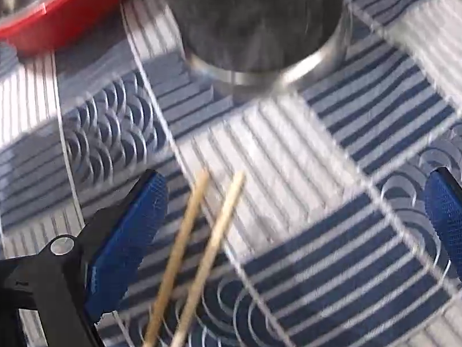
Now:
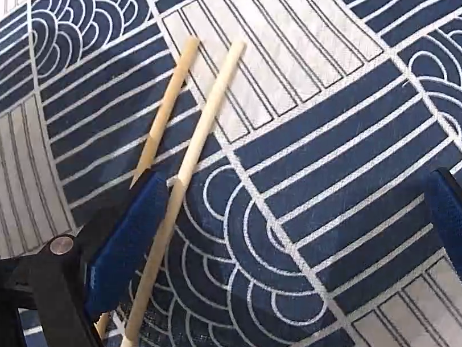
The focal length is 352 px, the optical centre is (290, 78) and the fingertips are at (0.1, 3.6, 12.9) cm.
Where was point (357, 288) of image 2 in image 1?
out of view
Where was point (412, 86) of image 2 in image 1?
[383, 212]
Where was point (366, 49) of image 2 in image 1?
[346, 179]
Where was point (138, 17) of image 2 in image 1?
[157, 143]
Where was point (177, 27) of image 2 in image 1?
[190, 155]
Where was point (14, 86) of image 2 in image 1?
[53, 189]
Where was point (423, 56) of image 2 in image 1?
[395, 183]
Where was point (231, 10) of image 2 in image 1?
[235, 143]
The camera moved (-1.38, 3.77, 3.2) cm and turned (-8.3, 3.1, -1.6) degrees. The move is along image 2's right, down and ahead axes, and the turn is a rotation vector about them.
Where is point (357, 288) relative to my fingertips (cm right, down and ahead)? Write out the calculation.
Match in image 1: out of view, so can't triangulate
Depth: about 10.2 cm
Right of the camera: about 2.3 cm
Down from the camera: about 7.1 cm
From the fingertips = (right, down, depth) - fingertips = (2.3, 7.1, 10.2) - (0.1, 3.6, 12.9) = (2.2, 3.5, -2.7) cm
Between the fingers? no
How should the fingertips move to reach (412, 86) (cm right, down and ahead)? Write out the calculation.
Match in image 1: (383, 212)
Lens distortion: too large to triangulate
Depth: about 13.6 cm
Right of the camera: about 4.9 cm
Down from the camera: about 0.3 cm
From the fingertips = (right, down, depth) - fingertips = (4.9, 0.3, 13.6) - (0.1, 3.6, 12.9) = (4.8, -3.3, 0.7) cm
Between the fingers? no
